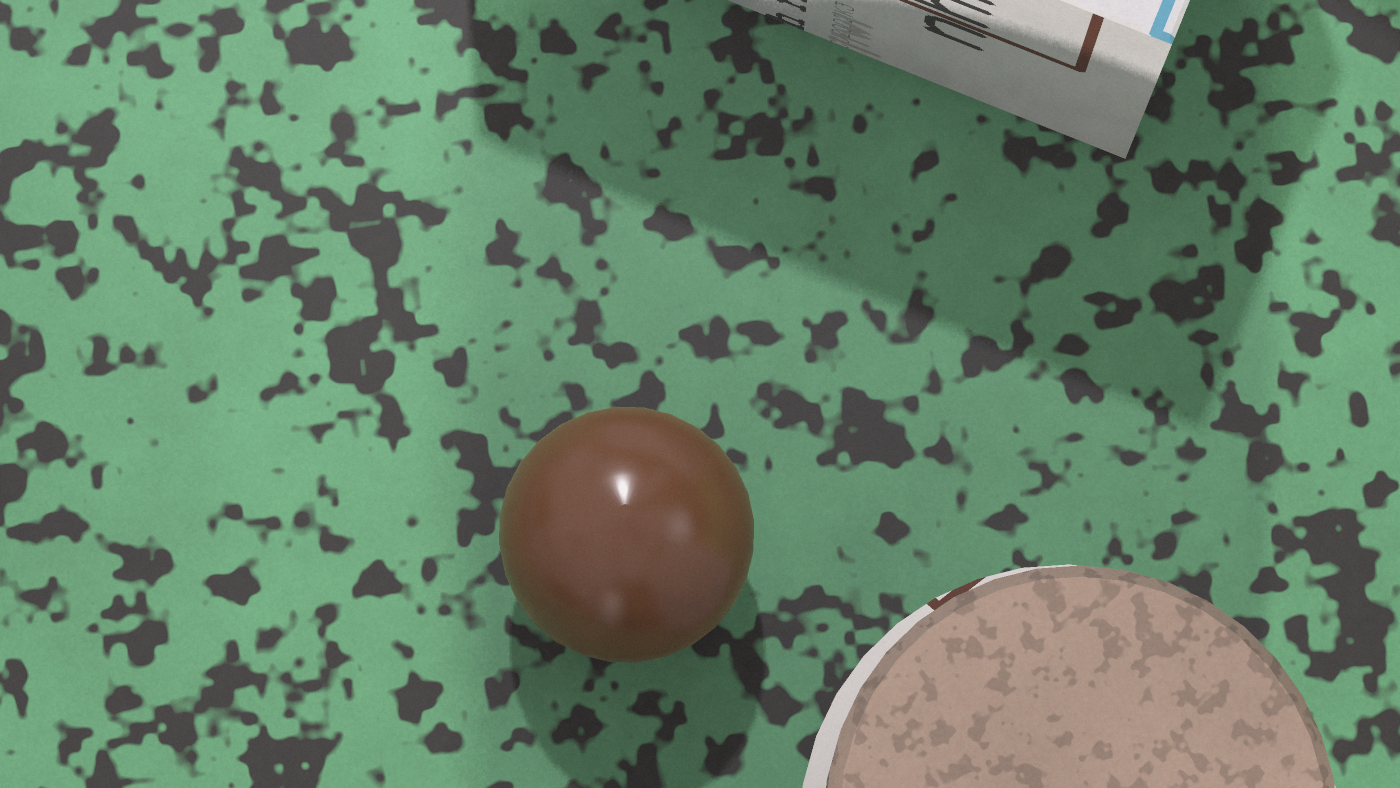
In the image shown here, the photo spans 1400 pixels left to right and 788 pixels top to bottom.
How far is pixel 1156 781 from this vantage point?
59.7cm

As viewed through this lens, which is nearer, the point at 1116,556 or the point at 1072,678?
the point at 1072,678

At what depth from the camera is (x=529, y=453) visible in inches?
27.12

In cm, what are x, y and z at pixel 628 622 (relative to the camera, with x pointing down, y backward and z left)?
(3.7, -67.5, 1.2)

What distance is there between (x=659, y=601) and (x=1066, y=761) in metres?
0.098

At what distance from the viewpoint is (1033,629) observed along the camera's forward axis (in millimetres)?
602

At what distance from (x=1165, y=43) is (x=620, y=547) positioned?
0.392 feet

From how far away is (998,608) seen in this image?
60.2cm

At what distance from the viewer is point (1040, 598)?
60.3 cm

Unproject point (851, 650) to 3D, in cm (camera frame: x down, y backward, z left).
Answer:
(4.4, -70.9, -2.6)

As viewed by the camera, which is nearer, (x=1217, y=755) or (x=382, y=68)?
(x=1217, y=755)

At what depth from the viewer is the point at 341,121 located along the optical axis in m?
0.728

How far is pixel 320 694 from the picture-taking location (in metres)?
0.707

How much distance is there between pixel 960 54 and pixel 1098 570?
134 mm

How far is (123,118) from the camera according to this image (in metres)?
0.728
